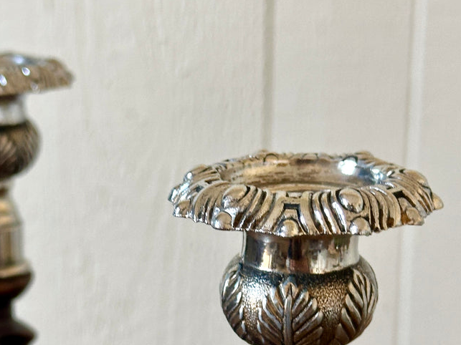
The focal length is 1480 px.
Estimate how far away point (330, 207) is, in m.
0.333
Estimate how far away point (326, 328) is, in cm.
34.6
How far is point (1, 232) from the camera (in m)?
0.459
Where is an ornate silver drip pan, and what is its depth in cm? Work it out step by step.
Position in the image: (305, 195)
Edges: (173, 193), (441, 202)
Size in pixels = √((441 - 173)² + (202 - 193)²) = 268 px
Real size ≈ 6.2 cm
Depth = focal length × real size / size in pixels = 1480 × 6.2 / 268 = 34.2 cm
